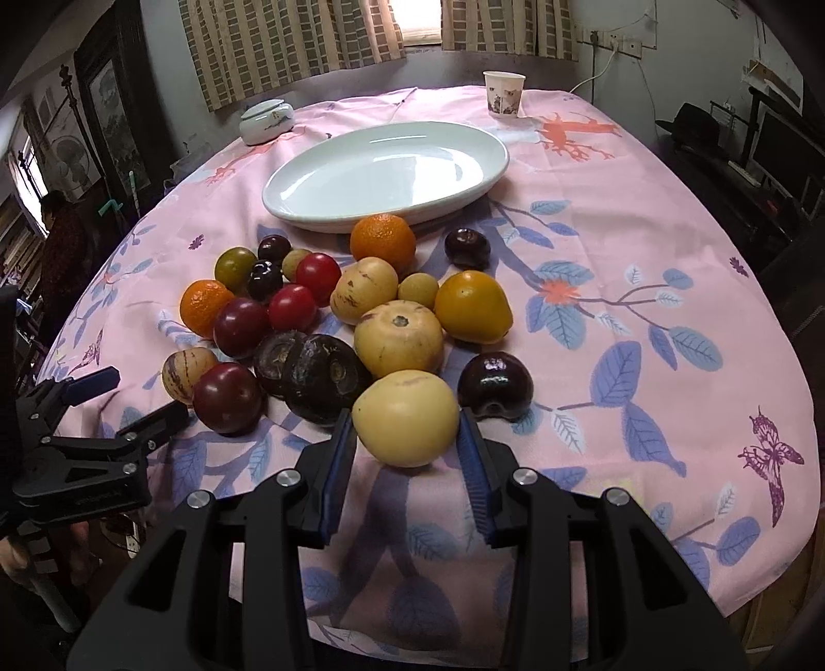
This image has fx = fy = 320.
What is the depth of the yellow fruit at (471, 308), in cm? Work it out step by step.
True size ≈ 3.9 cm
Opposite edges: (459, 273), (484, 343)
Size in the image = sqrt((484 - 459)^2 + (343 - 273)^2) = 74 px
Distance from the camera = focal length * true size / size in the image = 320 * 3.9 / 74 = 16.9 cm
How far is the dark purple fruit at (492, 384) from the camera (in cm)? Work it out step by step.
True size ≈ 3.5 cm
Opposite edges: (458, 382), (533, 388)
Size in the image = sqrt((533 - 458)^2 + (388 - 382)^2) = 75 px
Distance from the camera = focal length * true size / size in the image = 320 * 3.5 / 75 = 14.9 cm
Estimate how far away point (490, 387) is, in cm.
13.7
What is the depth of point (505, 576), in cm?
9.3
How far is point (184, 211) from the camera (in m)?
0.397
